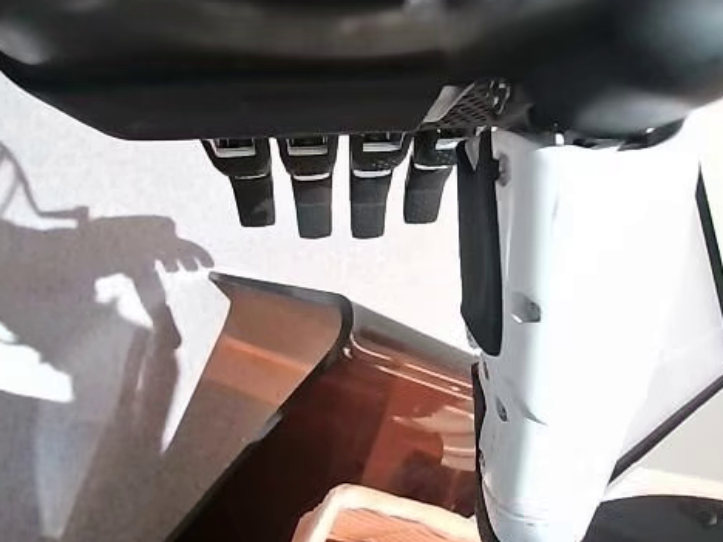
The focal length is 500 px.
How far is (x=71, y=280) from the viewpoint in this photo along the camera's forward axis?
1.372ft

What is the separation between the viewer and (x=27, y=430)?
0.39 metres

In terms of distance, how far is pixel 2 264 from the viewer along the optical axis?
393mm

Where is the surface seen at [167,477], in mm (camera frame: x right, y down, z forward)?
(-179, 192, 452)

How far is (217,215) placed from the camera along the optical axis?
1.597 feet

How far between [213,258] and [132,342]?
4.20 inches

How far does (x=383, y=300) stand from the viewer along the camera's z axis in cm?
57.1

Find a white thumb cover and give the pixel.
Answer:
[558,369]

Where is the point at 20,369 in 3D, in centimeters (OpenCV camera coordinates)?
(-27.8, 8.1, 39.4)

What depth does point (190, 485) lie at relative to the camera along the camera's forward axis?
1.519ft

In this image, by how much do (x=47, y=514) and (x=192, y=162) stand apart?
32.9 centimetres

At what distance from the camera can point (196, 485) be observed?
46.6cm

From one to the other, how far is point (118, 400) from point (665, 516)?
0.49 meters

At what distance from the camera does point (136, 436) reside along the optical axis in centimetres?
43.9

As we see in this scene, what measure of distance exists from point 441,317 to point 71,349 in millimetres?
396
